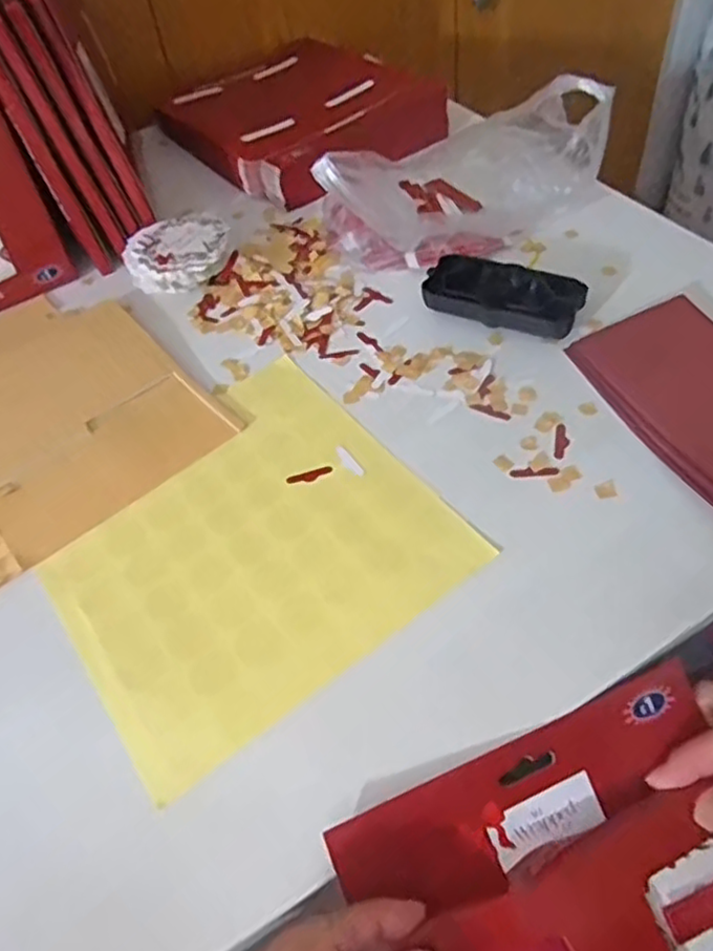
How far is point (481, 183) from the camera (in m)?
0.481
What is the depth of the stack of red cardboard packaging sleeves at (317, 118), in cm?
69.5
